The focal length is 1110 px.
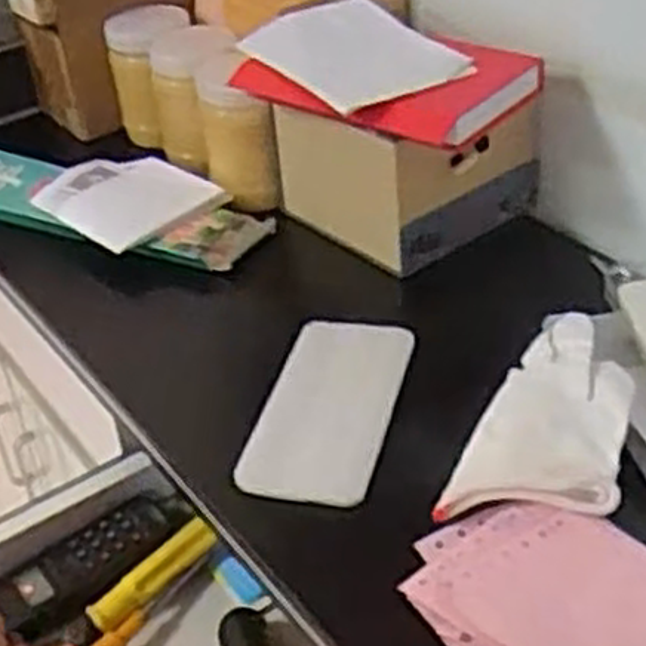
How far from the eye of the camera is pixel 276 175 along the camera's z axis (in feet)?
2.674

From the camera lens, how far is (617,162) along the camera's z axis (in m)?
0.733

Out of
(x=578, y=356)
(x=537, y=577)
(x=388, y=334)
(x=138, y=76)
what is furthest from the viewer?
(x=138, y=76)

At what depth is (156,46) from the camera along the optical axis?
0.866 meters

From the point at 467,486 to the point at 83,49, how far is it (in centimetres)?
55.7

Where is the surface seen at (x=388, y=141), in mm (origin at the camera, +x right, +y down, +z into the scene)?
(42, -117, 710)

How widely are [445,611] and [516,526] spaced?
71 millimetres

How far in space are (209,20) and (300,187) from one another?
8.19 inches

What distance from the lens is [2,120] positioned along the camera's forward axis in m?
1.021

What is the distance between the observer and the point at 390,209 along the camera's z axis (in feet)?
2.452

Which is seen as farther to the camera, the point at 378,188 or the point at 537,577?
the point at 378,188

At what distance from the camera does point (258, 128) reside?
2.641 ft

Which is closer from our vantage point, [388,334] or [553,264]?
[388,334]

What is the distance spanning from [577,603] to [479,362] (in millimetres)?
295

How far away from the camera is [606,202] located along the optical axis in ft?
2.494

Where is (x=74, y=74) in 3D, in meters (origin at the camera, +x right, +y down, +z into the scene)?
(-0.215, -0.215, 0.950)

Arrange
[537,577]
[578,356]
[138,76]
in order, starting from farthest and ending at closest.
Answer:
[138,76]
[578,356]
[537,577]

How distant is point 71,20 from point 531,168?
15.83 inches

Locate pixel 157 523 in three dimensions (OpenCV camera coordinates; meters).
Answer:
(-0.106, 0.128, 0.713)

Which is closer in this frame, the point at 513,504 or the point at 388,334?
the point at 513,504

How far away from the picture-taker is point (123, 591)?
2.244ft

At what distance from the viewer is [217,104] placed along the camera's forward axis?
0.812 metres

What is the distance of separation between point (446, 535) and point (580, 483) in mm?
71
